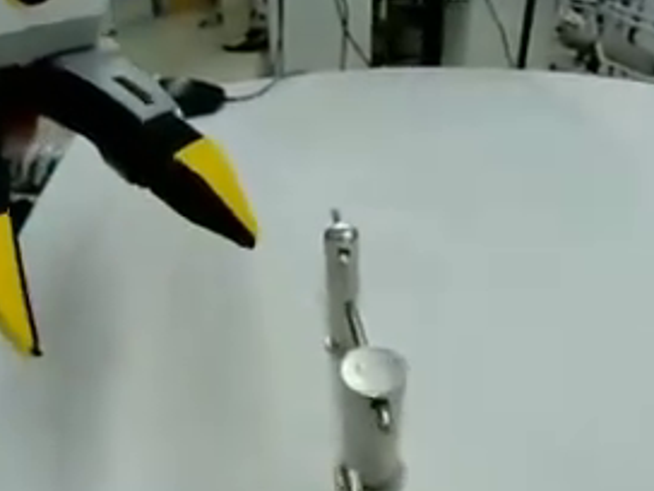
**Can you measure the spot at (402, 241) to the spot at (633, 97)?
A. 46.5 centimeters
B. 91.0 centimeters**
A

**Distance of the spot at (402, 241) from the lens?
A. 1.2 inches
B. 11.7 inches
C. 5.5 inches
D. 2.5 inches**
B

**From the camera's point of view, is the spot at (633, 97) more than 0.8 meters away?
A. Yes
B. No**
B

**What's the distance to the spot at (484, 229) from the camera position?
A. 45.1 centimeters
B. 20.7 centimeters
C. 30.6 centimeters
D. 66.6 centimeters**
C

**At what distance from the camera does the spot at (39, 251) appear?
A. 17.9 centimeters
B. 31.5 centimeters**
B

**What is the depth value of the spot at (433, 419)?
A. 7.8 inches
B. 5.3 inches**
A

